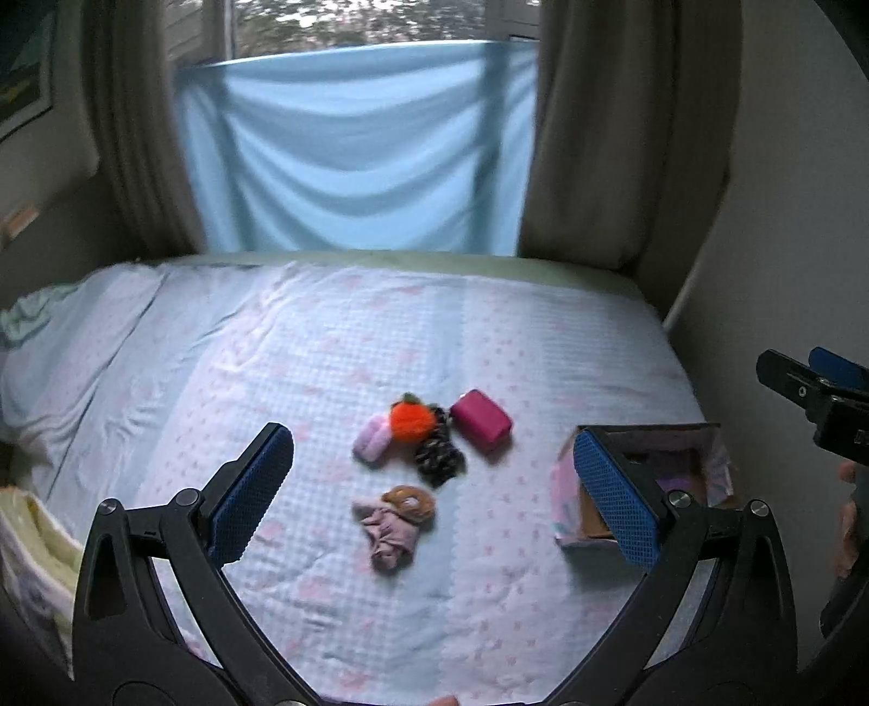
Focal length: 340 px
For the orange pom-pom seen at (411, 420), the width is 7.4 centimetres.
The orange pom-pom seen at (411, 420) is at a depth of 51.8 centimetres.
